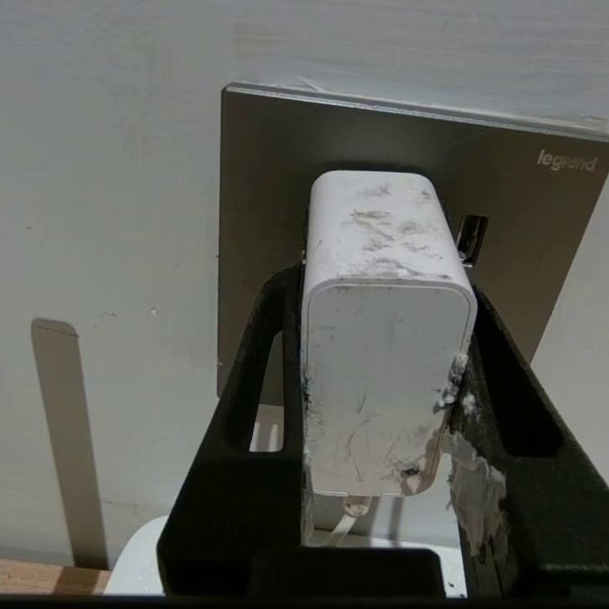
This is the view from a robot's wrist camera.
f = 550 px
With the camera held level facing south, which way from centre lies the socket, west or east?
west
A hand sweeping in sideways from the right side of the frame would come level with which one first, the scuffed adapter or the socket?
the socket
